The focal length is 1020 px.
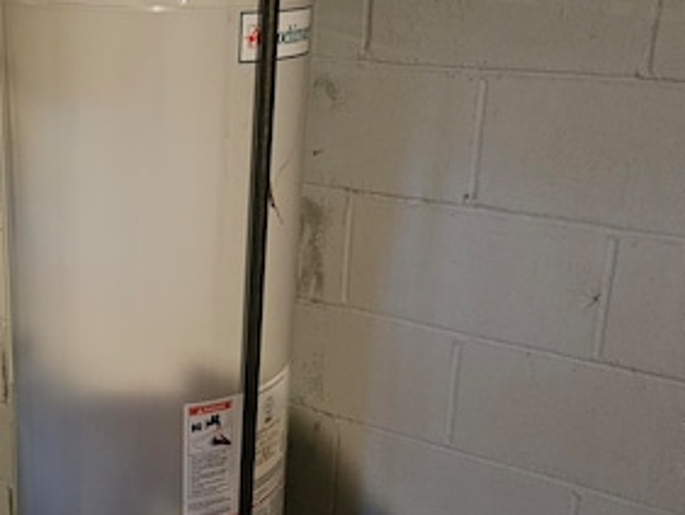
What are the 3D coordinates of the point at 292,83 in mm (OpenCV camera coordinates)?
(-64, -215, 1274)

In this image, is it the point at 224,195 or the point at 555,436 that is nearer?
the point at 224,195

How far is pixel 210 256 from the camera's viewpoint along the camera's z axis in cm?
124

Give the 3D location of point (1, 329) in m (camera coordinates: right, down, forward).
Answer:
(-0.69, 0.14, 1.98)

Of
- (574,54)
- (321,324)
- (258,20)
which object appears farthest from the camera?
(321,324)

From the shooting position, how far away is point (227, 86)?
118 cm

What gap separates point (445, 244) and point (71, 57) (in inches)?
24.7

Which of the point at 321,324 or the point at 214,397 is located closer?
the point at 214,397

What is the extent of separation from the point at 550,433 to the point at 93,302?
699mm

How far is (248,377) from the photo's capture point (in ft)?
4.29

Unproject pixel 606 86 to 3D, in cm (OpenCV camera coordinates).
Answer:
(33, -22, 138)

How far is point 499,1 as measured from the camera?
1.41 m

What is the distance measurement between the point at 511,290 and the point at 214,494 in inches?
20.0

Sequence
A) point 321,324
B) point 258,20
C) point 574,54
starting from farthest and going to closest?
point 321,324, point 574,54, point 258,20

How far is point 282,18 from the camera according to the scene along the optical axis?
1207mm

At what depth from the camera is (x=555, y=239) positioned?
1.45 m

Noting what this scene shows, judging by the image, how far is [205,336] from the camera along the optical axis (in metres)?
1.27

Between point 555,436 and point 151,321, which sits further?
point 555,436

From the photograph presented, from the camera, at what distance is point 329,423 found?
169 centimetres

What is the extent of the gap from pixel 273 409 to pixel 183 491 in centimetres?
17

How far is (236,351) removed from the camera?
4.29 feet

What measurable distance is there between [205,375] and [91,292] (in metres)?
0.18

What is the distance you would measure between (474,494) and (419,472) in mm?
90
